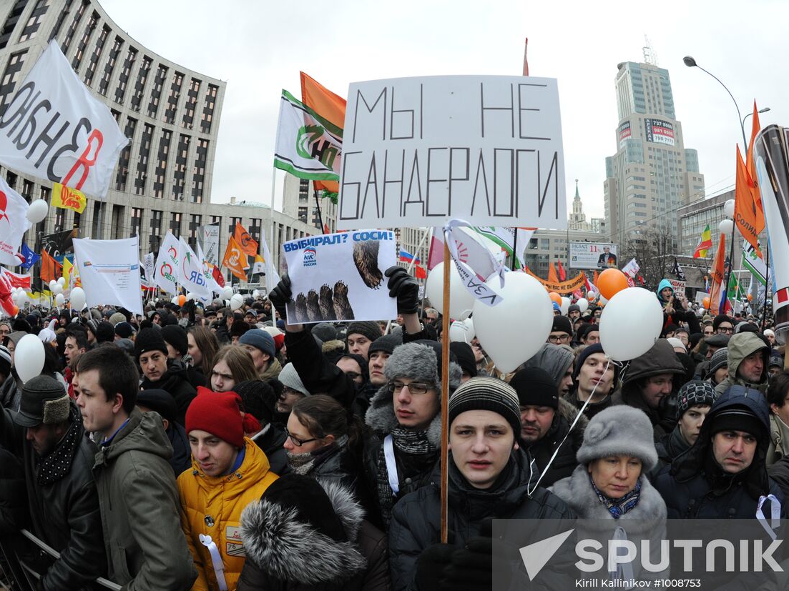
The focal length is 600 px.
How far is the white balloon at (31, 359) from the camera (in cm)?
448.8
